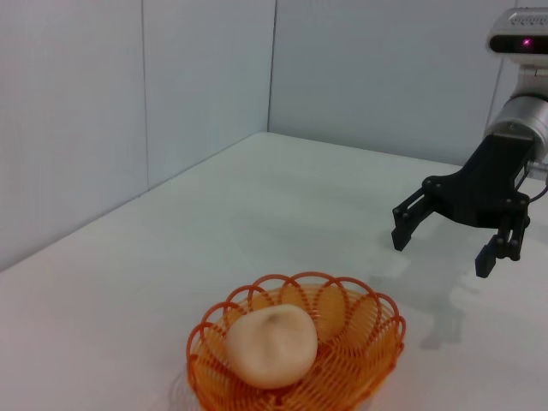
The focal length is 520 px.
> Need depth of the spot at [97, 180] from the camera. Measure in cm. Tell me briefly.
About 58.7 centimetres.
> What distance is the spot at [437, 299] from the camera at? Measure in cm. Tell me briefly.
Somewhere near 50.8 centimetres.
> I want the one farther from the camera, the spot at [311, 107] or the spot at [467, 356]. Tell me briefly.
The spot at [311, 107], I'd say.
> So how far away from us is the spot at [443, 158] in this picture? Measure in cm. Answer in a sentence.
Its depth is about 90.4 centimetres.
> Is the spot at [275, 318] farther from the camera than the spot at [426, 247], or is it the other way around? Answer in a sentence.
The more distant is the spot at [426, 247].
